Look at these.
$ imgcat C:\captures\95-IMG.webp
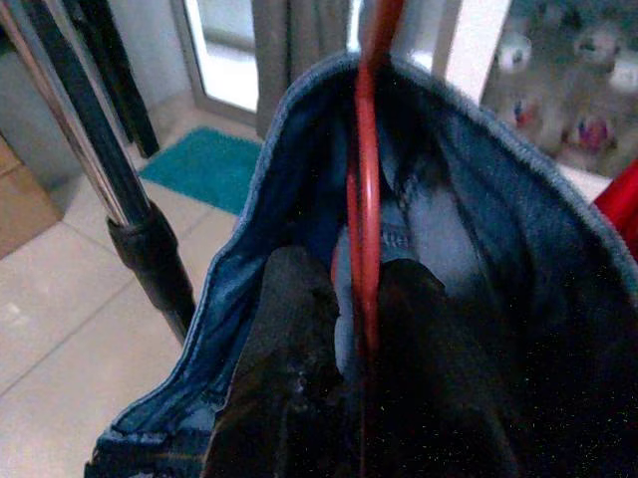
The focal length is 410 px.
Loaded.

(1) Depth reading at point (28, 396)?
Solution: 0.865 meters
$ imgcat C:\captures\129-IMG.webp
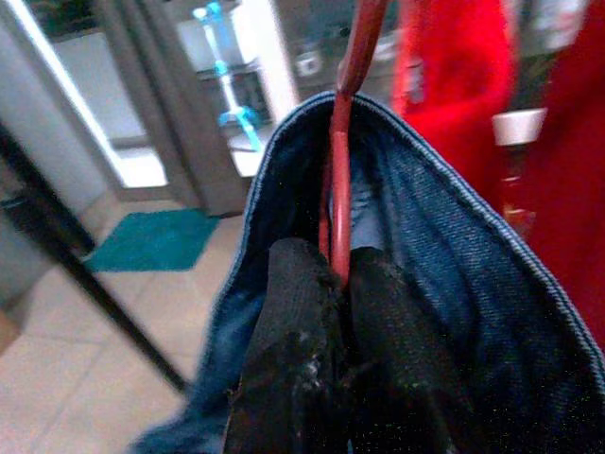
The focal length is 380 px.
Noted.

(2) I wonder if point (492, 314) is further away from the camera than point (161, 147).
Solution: nope
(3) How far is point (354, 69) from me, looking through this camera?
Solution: 0.089 meters
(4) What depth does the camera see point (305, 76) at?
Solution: 0.793 meters
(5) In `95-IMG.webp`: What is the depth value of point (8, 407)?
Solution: 0.853 meters
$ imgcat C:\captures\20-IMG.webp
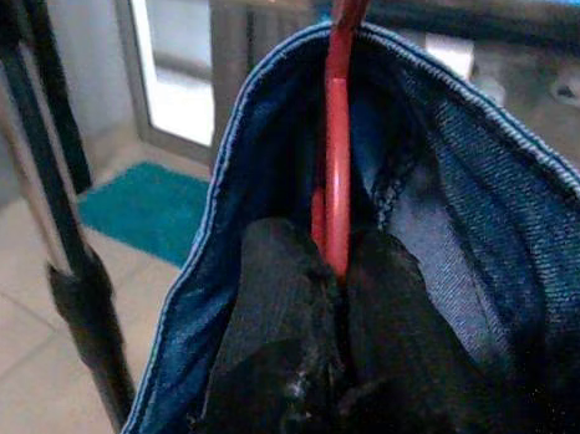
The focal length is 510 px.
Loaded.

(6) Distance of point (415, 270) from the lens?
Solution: 0.076 meters
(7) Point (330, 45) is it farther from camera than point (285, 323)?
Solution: yep
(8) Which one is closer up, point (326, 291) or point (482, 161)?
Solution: point (326, 291)
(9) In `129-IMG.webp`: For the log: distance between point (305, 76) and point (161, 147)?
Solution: 0.643 meters
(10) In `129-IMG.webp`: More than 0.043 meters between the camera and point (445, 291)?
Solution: yep
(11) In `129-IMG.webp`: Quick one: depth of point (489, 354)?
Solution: 0.089 meters
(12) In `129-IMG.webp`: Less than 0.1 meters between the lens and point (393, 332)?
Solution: yep
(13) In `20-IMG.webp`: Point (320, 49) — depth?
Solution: 0.096 meters
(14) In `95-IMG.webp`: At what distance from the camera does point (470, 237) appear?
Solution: 0.106 meters
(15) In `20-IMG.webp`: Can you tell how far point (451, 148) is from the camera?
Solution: 0.099 meters
